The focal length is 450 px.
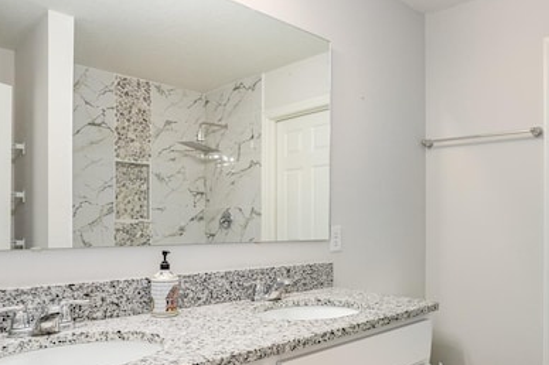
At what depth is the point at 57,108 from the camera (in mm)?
1369

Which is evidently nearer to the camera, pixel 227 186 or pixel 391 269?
pixel 227 186

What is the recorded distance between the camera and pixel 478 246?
227cm

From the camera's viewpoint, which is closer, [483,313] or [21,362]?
[21,362]

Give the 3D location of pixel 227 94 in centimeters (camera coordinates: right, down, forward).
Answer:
(-17, -33, 174)

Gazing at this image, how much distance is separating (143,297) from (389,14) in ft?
6.14

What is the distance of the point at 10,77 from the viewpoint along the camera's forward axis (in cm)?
128

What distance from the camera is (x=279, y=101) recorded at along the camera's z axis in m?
1.90

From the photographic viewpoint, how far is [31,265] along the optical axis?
50.6 inches

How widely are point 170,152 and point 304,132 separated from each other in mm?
616

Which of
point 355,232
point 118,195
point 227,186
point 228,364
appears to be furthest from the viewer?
point 355,232

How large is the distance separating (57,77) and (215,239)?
70cm

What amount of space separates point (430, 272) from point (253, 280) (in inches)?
49.4

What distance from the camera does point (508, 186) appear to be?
218 cm

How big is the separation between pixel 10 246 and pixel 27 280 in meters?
0.10

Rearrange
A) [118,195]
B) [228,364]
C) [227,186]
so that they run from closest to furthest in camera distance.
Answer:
[228,364]
[118,195]
[227,186]

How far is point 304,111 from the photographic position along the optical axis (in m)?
1.96

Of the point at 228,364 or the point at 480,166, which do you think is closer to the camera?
the point at 228,364

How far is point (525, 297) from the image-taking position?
2073 mm

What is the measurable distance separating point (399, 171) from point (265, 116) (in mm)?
904

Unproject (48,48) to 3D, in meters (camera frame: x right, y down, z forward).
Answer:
(-0.62, -0.37, 1.37)

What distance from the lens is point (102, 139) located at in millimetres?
1445

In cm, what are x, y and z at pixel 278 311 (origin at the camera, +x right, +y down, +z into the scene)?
(2, 47, 161)
